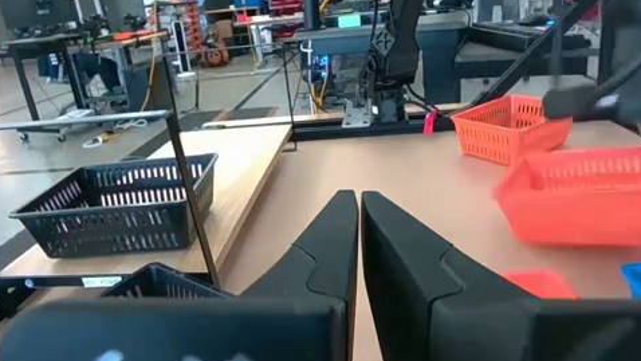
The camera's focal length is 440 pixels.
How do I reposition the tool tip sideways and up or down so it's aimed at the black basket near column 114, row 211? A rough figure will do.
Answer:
left: 190 millimeters and down: 138 millimeters
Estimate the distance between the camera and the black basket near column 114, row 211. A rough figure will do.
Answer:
approx. 379 millimeters
